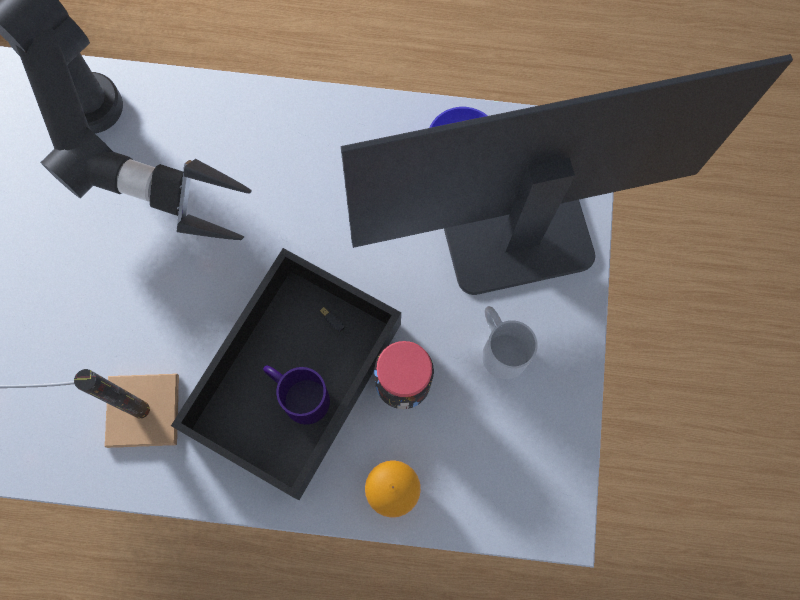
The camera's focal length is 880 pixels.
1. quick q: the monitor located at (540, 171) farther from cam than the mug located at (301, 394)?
No.
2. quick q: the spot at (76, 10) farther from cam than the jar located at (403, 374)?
Yes.
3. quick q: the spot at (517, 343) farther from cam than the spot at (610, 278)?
No.
